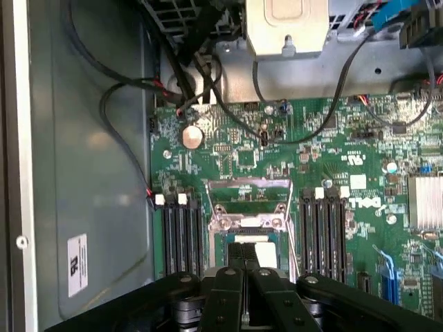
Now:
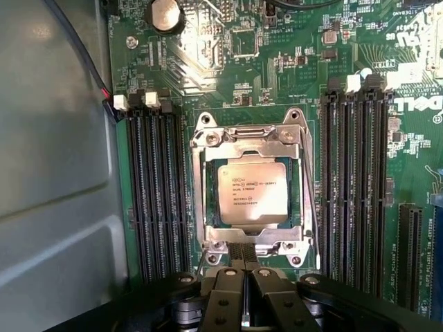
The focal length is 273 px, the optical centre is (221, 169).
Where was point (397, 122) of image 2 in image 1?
[351, 215]
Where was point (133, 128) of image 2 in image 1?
[166, 214]
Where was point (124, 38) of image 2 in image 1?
[161, 151]
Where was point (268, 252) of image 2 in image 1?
hidden
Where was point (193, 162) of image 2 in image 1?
[209, 239]
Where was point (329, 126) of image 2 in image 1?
[305, 218]
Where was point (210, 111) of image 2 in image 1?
[221, 203]
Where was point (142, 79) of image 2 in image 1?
[173, 180]
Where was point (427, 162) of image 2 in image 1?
[374, 242]
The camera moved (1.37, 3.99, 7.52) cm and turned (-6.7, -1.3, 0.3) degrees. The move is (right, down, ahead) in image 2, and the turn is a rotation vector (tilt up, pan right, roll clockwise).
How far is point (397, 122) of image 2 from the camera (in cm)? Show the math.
In image 1: (351, 215)
Lens distortion: small
With the camera's turn undone = (351, 215) rotated by (6.7, 1.3, -0.3) degrees = (357, 182)
Disparity in y = 182 − 122 = 60 px
Pixels from centre = 182 − 169 = 13 px
Depth = (focal length × move down − pixels from centre × move ahead) / disparity = (273 × 3.99 − 13 × 7.52) / 60 = (1089.27 − 97.76) / 60 = 991.51 / 60 = 16.5 cm
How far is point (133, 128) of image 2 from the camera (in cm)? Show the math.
In image 1: (166, 214)
Lens distortion: small
With the camera's turn undone = (166, 214) rotated by (6.7, 1.3, -0.3) degrees = (173, 182)
Disparity in y = 182 − 128 = 54 px
Pixels from centre = 182 − 169 = 13 px
Depth = (focal length × move down − pixels from centre × move ahead) / disparity = (273 × 3.99 − 13 × 7.52) / 54 = (1089.27 − 97.76) / 54 = 991.51 / 54 = 18.4 cm
